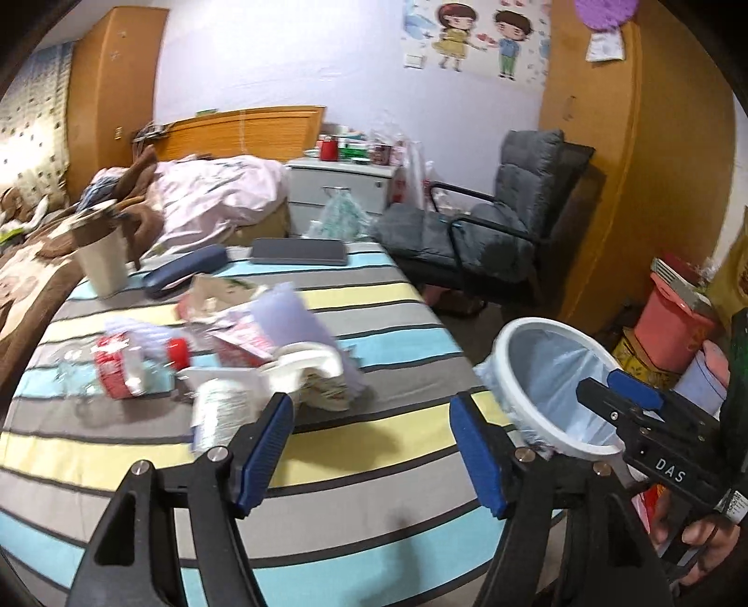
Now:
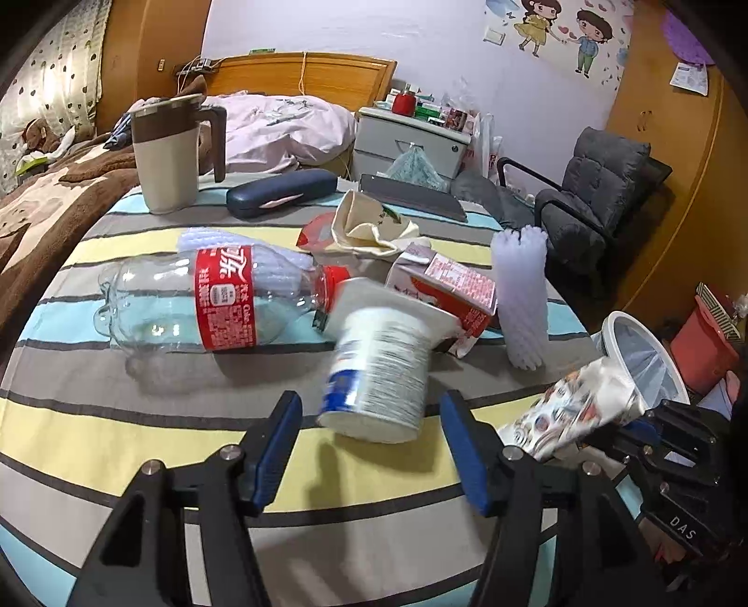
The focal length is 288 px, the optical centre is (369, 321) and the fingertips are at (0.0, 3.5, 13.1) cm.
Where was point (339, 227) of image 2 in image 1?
[195, 304]
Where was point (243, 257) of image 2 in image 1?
[119, 342]
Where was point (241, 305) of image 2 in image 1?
[119, 372]
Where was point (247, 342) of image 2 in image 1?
[130, 394]
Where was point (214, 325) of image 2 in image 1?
[110, 385]
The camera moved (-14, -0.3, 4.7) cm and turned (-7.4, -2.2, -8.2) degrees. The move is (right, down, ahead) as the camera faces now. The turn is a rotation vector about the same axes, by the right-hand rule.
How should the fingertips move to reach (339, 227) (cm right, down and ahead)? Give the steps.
Match in image 1: (195, 304)
Lens distortion: too large to triangulate
Depth ≈ 21.2 cm
Right of the camera ≈ -2.4 cm
Down from the camera ≈ -7.2 cm
Offset = (right, down, depth) − fingertips = (-2.4, -7.2, 21.2) − (0.0, 3.5, 13.1) = (-2.4, -10.7, 8.1) cm
Would the fingertips close on that exact spot? no
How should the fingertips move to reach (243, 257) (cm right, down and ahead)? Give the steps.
Match in image 1: (119, 342)
Lens distortion: too large to triangulate
Depth ≈ 13.7 cm
Right of the camera ≈ -6.6 cm
Down from the camera ≈ -3.3 cm
Offset = (right, down, depth) − fingertips = (-6.6, -3.3, 13.7) − (0.0, 3.5, 13.1) = (-6.6, -6.8, 0.6) cm
Would the fingertips close on that exact spot? no
